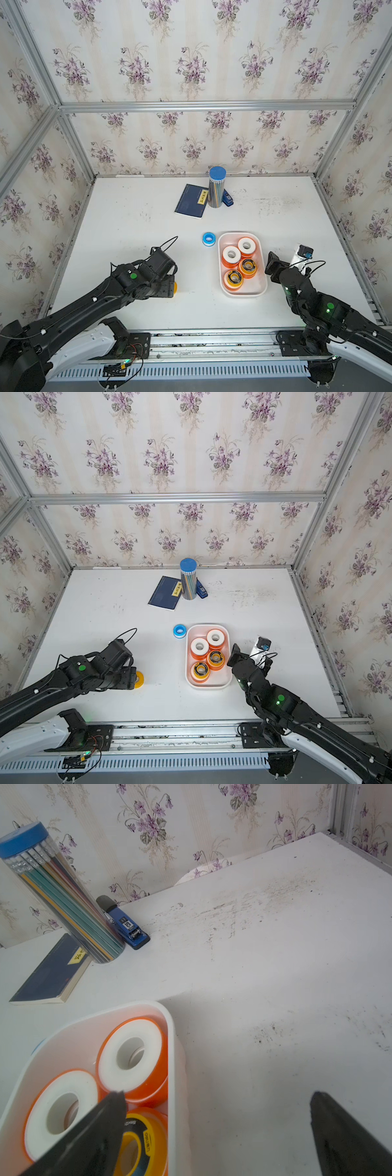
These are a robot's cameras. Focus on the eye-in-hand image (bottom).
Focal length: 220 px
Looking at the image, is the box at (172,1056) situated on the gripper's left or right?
Left.
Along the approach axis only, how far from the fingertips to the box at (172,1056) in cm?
7.7cm.
